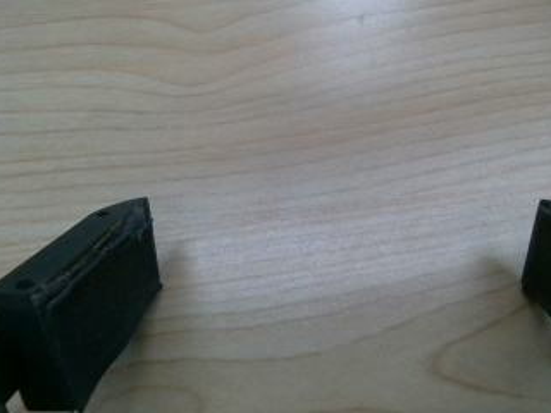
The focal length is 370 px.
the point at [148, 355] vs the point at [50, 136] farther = The point at [50, 136]
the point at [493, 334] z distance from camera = 9 centimeters
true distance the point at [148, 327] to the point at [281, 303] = 4 centimeters
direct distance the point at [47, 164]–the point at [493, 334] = 14 centimeters
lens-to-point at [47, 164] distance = 12 centimeters
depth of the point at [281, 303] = 10 centimeters
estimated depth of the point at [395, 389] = 9 centimeters
